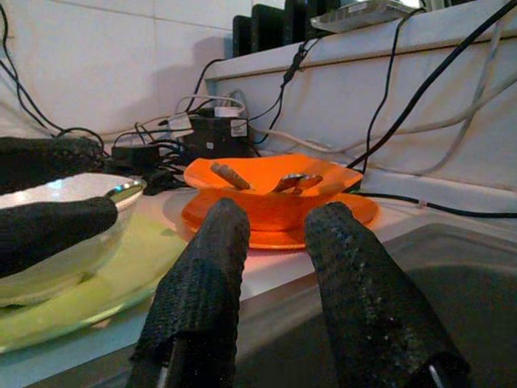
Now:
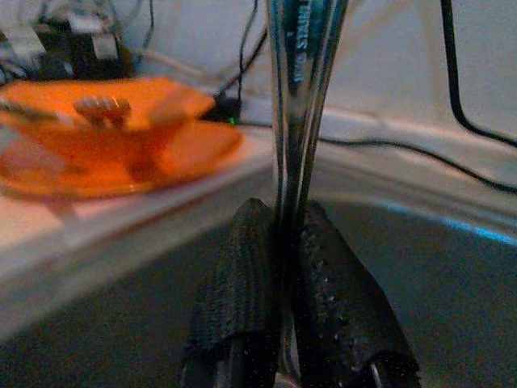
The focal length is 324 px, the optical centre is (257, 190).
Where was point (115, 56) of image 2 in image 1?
[245, 135]
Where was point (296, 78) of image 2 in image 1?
moved
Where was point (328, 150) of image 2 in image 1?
[462, 223]
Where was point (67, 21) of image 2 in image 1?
[212, 110]
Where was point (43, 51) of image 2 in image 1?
[192, 132]
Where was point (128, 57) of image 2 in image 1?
[253, 136]
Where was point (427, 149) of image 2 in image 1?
out of view
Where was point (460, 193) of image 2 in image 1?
out of view
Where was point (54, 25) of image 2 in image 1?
[203, 114]
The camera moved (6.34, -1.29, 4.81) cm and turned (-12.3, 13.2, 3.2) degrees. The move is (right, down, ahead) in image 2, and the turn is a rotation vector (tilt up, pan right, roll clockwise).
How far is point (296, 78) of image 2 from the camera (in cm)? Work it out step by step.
Same point in image 1: it moved, so can't triangulate
Depth by eye ≈ 7.2 cm
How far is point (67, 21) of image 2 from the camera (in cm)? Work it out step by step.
Same point in image 1: (212, 110)
Lens distortion: small
Corrected for the turn = (212, 110) rotated by (12.3, -13.2, -3.2) degrees = (117, 28)
Parallax in x = 117 - 67 = 50 px
Pixels from centre = 117 - 257 = -140 px
Depth = (focal length × move right - pixels from centre × move ahead) / parallax = (324 × 6.34 - (-140) × 4.81) / 50 = (2054.16 - (-673.4)) / 50 = 2727.56 / 50 = 54.6 cm
